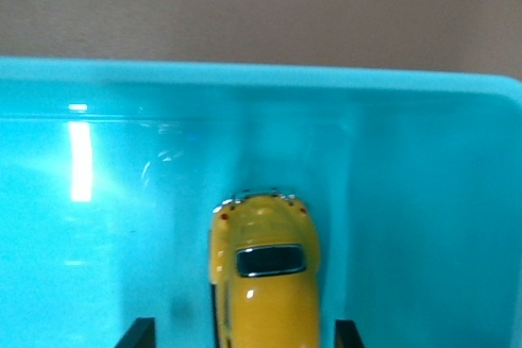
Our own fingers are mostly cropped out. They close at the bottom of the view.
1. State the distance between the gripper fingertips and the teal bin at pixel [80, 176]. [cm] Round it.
Estimated at 9cm.
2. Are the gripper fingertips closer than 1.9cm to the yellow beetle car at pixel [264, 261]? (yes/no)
no
